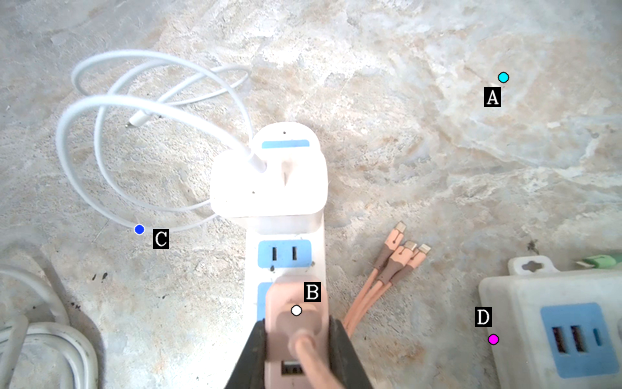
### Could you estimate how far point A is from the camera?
Measured from the camera, point A is 19.4 cm away.

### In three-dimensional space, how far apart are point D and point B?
The vector from point D to point B has a length of 14.8 cm.

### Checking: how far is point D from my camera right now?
The depth of point D is 14.3 cm.

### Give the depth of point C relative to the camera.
Along the camera's viewing axis, point C is 17.4 cm out.

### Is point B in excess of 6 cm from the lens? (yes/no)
yes

